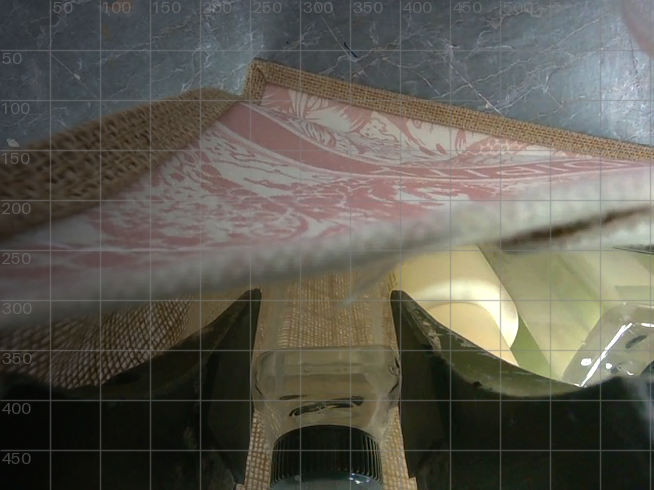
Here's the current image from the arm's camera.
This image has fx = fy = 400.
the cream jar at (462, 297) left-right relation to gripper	right
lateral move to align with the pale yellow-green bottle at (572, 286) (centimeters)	9.8 right
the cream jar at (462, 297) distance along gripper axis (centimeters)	1.1
